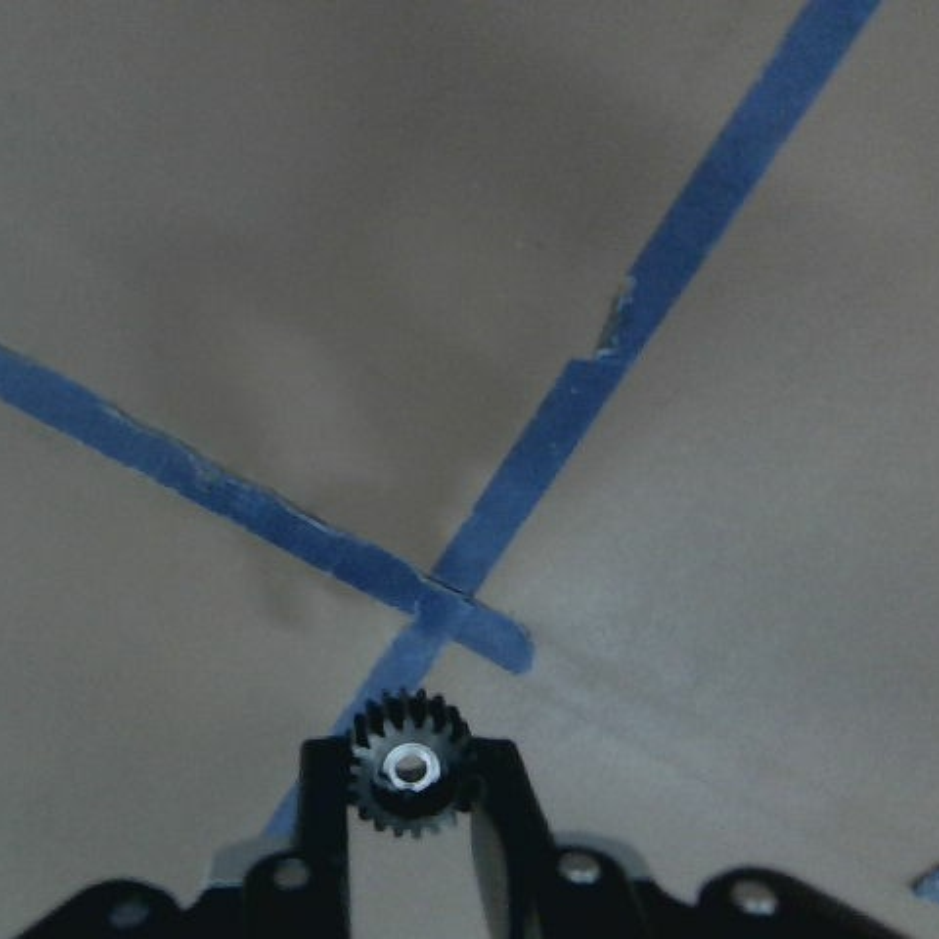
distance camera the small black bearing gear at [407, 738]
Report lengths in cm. 14.5 cm.
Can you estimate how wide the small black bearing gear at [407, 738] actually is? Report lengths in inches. 0.7 in.
